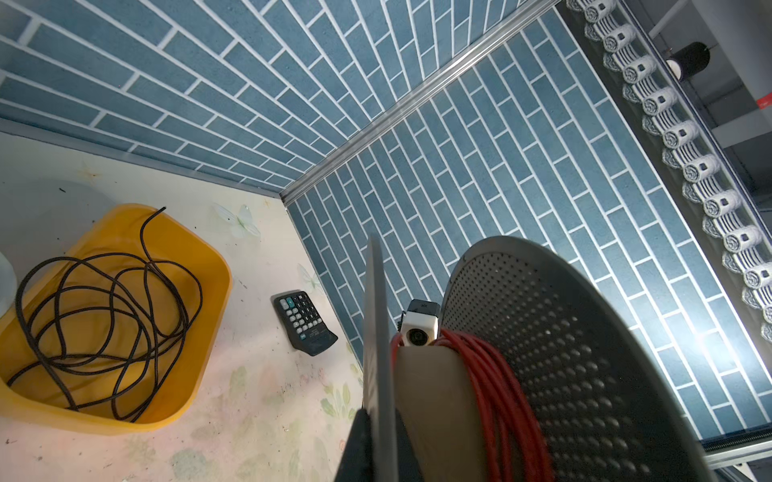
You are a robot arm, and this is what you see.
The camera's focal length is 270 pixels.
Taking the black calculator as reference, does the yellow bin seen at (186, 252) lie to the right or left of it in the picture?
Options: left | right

left

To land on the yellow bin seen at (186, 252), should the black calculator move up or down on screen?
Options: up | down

up

